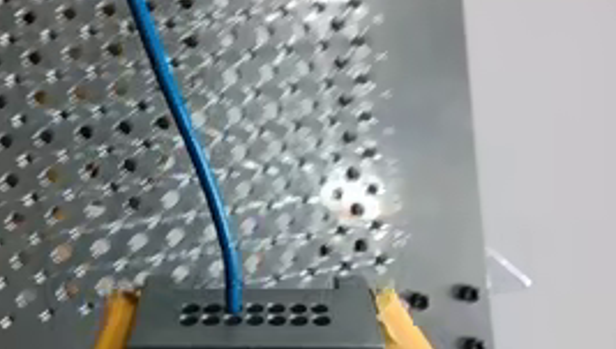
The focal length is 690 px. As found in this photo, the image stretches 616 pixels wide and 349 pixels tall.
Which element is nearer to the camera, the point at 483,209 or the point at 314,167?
the point at 314,167

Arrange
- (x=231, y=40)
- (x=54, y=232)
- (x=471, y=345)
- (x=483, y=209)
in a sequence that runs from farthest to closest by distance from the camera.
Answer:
(x=483, y=209)
(x=471, y=345)
(x=231, y=40)
(x=54, y=232)

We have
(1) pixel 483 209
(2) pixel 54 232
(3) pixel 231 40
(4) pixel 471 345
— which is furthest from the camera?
(1) pixel 483 209

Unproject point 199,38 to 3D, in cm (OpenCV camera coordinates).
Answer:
(-5.7, -7.1, 36.3)

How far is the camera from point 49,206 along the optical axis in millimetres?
345

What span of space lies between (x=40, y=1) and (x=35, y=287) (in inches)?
5.71

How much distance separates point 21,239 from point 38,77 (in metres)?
0.082

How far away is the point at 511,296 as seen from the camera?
0.447m

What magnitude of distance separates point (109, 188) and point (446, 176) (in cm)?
18.5

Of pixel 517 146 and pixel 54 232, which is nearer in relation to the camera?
pixel 54 232

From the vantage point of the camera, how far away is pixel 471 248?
400mm

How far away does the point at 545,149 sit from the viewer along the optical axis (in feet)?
1.475

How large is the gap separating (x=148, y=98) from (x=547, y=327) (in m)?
0.288

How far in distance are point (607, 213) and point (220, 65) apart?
10.52 inches

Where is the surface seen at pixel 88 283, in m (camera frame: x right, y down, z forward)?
(-0.114, 0.056, 0.350)

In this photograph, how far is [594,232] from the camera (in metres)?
0.460

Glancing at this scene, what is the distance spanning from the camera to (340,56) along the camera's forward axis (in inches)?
15.04

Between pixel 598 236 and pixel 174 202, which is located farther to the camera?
pixel 598 236

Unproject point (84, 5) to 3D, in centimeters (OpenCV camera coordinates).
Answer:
(-11.3, -8.5, 35.0)

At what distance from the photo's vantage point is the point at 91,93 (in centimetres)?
35.0

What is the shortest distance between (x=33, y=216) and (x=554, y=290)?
1.049 ft

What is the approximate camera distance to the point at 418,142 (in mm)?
392

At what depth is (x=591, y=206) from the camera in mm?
459
